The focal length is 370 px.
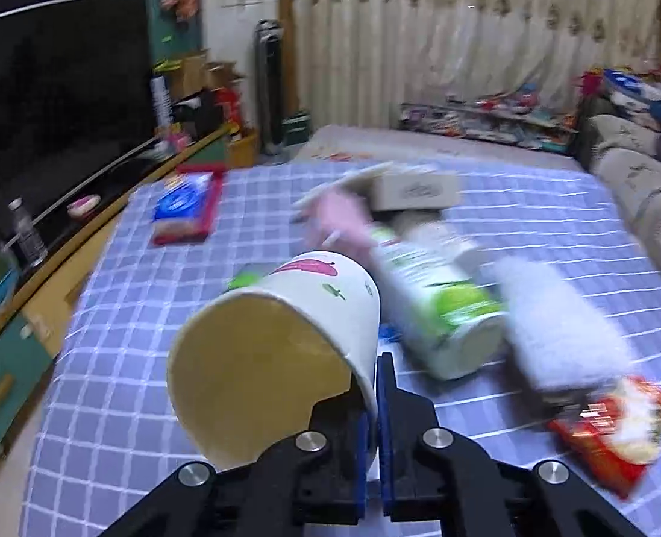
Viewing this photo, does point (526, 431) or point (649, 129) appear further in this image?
point (649, 129)

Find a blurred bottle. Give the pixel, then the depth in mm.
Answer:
(429,296), 230 mm

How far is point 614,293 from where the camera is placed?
11.65 inches

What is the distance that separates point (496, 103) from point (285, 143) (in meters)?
1.580

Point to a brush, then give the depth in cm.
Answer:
[555, 339], 20.4 cm

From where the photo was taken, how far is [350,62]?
2.557m

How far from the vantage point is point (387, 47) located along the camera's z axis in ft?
8.011

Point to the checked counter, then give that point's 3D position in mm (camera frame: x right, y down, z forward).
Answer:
(140,339), at (-157, 56, 273)

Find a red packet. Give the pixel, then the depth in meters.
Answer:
(616, 429), 0.164 meters

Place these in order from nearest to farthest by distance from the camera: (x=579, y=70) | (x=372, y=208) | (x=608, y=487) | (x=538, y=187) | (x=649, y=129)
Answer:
(x=608, y=487), (x=372, y=208), (x=538, y=187), (x=649, y=129), (x=579, y=70)

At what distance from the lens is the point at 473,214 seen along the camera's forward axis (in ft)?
1.345

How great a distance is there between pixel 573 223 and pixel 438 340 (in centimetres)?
32.0

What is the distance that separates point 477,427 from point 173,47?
2.594 metres

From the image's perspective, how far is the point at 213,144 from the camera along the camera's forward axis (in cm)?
193.0

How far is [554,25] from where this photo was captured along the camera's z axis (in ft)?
6.416

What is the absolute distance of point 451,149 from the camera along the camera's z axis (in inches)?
84.90

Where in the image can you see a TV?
(7, 134)

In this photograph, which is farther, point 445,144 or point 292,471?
point 445,144

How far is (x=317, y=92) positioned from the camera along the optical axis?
2735 millimetres

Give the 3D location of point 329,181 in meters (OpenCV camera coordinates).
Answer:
(-0.002, -0.106, 0.449)

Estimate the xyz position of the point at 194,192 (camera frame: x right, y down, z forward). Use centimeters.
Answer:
(-15.4, -8.6, 39.6)

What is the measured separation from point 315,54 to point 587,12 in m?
2.178
